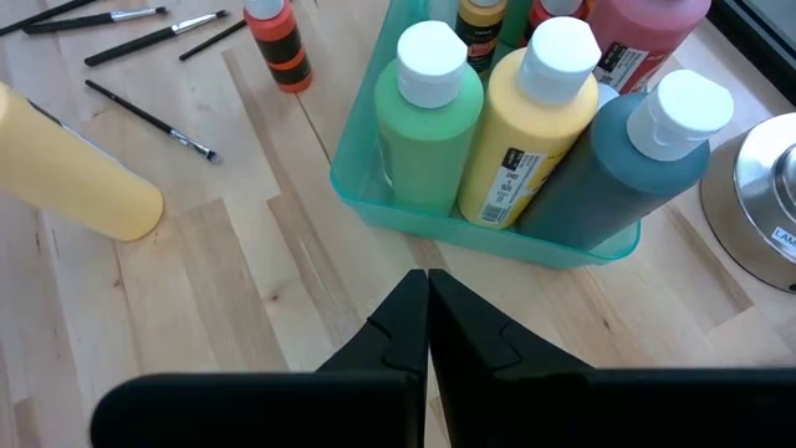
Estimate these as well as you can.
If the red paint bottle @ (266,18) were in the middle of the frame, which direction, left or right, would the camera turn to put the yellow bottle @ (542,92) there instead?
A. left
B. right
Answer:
B. right
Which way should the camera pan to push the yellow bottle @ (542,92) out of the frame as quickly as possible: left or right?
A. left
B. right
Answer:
A. left
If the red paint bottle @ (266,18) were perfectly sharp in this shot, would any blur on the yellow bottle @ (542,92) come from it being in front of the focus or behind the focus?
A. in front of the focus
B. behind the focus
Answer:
A. in front of the focus
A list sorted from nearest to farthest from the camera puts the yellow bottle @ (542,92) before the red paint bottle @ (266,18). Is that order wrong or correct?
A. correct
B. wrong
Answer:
A. correct
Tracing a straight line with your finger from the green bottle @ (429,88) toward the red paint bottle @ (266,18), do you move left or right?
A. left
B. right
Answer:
A. left
